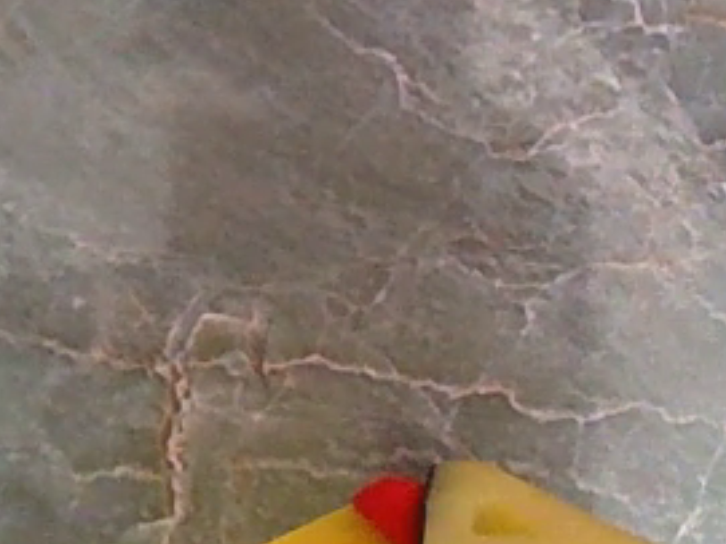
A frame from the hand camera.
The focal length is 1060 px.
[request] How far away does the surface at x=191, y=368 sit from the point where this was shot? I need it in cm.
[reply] 9.5
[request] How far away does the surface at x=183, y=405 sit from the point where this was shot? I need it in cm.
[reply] 9.6
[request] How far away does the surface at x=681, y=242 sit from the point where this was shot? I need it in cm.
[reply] 9.5
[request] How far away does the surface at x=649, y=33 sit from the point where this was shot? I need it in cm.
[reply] 9.1
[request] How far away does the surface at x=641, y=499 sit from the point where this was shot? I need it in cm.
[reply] 10.1
